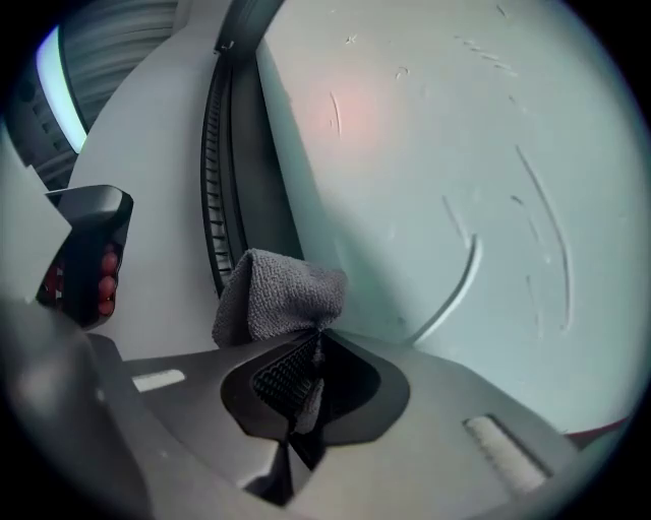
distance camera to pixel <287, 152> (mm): 156
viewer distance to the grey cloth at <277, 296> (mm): 93
